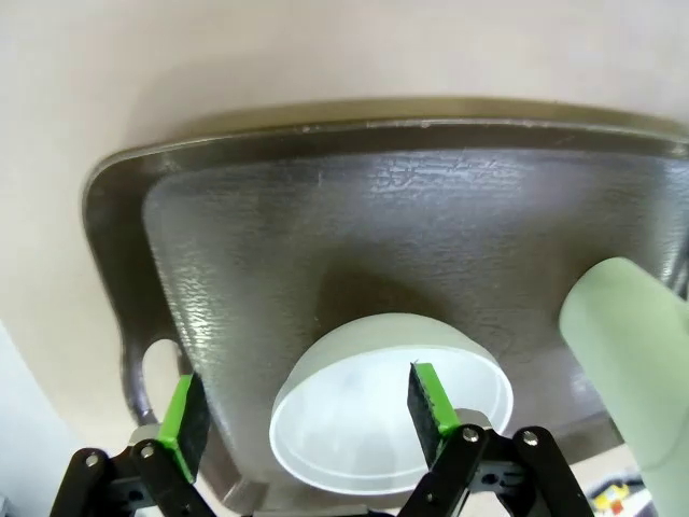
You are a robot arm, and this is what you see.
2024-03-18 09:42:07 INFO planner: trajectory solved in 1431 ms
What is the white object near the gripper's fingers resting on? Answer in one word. Tray
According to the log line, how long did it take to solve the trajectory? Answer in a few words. 1431 ms
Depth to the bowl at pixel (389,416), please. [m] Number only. 0.216
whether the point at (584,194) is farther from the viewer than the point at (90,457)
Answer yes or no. Yes.
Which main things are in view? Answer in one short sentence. A brown tray, a white bowl, a pale green cylinder and a black gripper with green-edged fingertips are in view.
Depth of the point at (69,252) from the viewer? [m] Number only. 0.174
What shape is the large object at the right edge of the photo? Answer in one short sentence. It is roughly cylindrical.
